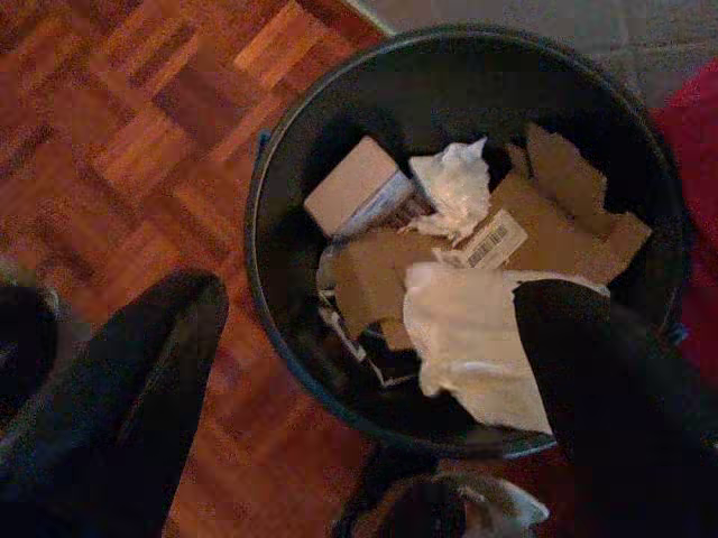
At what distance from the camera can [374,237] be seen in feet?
1.376

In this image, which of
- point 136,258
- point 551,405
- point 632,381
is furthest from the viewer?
point 136,258

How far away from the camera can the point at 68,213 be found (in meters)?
0.656

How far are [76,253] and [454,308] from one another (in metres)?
0.565

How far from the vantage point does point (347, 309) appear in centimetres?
37.3

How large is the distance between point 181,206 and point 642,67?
55.6 centimetres

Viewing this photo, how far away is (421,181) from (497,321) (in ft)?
0.576

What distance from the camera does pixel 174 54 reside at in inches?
26.16

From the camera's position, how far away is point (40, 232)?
658mm

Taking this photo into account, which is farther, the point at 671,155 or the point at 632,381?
the point at 671,155

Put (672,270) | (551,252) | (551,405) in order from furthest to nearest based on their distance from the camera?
(551,252) → (672,270) → (551,405)

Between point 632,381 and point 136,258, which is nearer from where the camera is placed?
point 632,381

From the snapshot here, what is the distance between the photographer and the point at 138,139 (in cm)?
65.5

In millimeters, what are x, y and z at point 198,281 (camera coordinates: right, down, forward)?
(-30, 3, 87)

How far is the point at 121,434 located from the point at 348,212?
325mm

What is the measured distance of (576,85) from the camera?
0.318m

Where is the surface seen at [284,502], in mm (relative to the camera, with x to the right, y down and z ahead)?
(-87, 289, 549)

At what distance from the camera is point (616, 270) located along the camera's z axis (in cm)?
31.7

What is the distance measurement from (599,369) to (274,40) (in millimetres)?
683

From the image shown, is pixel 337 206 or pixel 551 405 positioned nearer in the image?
pixel 551 405

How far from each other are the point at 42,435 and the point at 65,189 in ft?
2.401

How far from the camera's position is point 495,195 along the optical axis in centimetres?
42.9

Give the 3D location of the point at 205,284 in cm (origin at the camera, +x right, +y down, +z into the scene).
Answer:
(-2.9, 0.4, 8.8)
